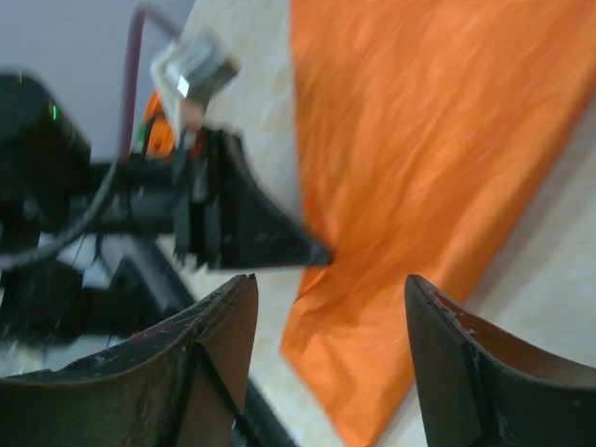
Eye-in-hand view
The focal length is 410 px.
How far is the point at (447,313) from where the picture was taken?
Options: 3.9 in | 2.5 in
3.9 in
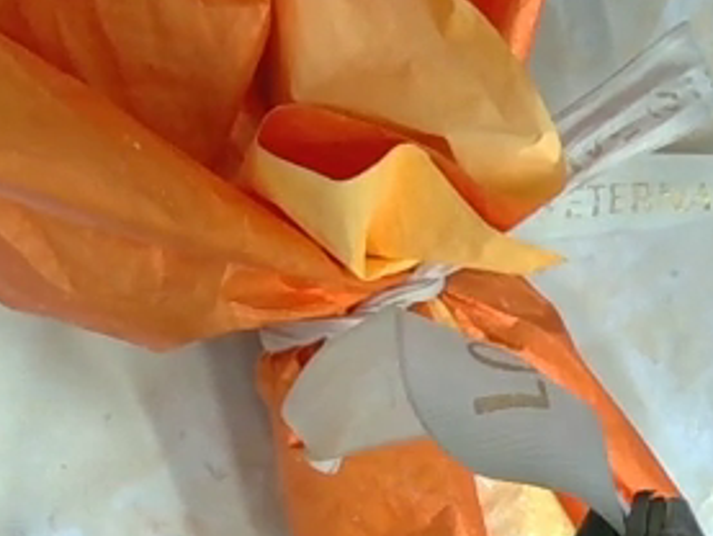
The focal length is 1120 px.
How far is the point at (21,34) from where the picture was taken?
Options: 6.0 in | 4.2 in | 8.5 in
8.5 in
